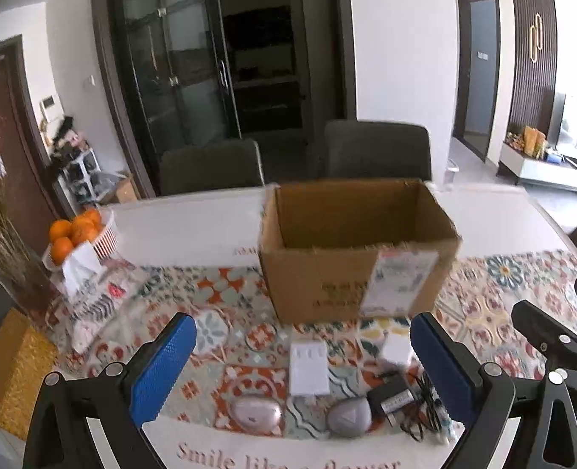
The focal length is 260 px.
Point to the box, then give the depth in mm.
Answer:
(357, 250), 266 mm

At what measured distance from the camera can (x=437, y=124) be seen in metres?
1.274

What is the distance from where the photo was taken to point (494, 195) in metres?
0.572

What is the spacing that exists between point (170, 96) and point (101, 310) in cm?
153.1

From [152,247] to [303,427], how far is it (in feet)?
1.678

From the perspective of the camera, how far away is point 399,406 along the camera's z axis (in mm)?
229

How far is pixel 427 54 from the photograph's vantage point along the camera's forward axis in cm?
101.2

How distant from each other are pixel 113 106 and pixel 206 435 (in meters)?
1.898

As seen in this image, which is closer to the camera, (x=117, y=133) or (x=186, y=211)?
(x=186, y=211)

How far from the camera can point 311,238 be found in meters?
0.444

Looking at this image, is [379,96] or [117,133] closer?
[379,96]

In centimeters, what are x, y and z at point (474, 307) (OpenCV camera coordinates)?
(30.5, 12.0, 33.6)

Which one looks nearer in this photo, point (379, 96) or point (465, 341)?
point (465, 341)

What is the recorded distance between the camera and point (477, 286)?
1.203 ft

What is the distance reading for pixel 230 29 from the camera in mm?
2503

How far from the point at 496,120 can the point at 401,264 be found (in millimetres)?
2934

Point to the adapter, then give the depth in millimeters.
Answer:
(390, 397), 242 millimeters

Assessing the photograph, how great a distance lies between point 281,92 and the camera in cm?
295.2

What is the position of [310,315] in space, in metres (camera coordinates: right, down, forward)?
(0.030, 0.111, 0.348)
